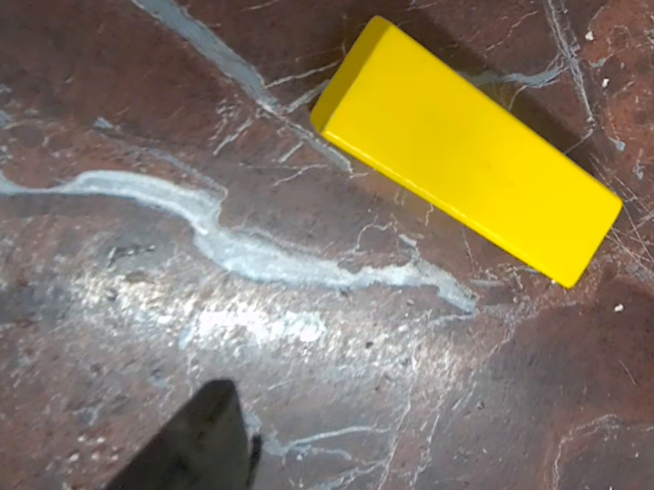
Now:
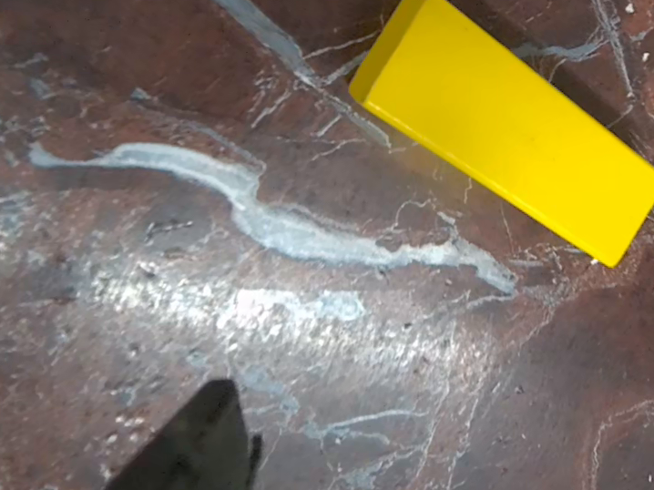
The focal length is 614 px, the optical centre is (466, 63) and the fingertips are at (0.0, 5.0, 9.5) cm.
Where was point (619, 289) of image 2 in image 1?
[580, 307]
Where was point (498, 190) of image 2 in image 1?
[458, 216]
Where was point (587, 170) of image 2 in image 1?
[545, 196]
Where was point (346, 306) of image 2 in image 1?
[308, 326]
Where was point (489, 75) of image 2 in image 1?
[447, 104]
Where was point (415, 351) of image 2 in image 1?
[377, 369]
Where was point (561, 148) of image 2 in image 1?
[519, 175]
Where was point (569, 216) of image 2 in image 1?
[528, 240]
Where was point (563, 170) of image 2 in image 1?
[521, 196]
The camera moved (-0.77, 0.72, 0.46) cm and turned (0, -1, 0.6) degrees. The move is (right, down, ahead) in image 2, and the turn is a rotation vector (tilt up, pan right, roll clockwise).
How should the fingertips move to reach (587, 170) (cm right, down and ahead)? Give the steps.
Match in image 1: (545, 196)
Lens distortion: small
Corrected for the turn = (545, 196) rotated by (0, 1, -0.6) degrees = (557, 195)
Parallax in x = 557 - 587 = -30 px
Pixels from centre = 557 - 466 = 91 px
Depth = (focal length * move right - pixels from centre * move ahead) / parallax = (614 * (-0.77) - 91 * 0.46) / (-30) = (-472.78 - 41.86) / (-30) = -514.64 / (-30) = 17.2 cm
Right of the camera ≈ 3.4 cm
Down from the camera ≈ 2.8 cm
Offset = (right, down, depth) - fingertips = (3.4, 2.8, 17.2) - (0.0, 5.0, 9.5) = (3.4, -2.2, 7.7) cm
Between the fingers? no
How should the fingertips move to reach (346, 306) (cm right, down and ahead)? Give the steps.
Match in image 1: (308, 326)
Lens distortion: small
Corrected for the turn = (308, 326) rotated by (0, 1, -0.6) degrees = (322, 326)
Parallax in x = 322 - 346 = -24 px
Pixels from centre = 322 - 466 = -144 px
Depth = (focal length * move right - pixels from centre * move ahead) / parallax = (614 * (-0.77) - (-144) * 0.46) / (-24) = (-472.78 - (-66.24)) / (-24) = -406.54 / (-24) = 16.9 cm
Right of the camera ≈ -3.3 cm
Down from the camera ≈ 6.3 cm
Offset = (right, down, depth) - fingertips = (-3.3, 6.3, 16.9) - (0.0, 5.0, 9.5) = (-3.3, 1.3, 7.4) cm
Between the fingers? no
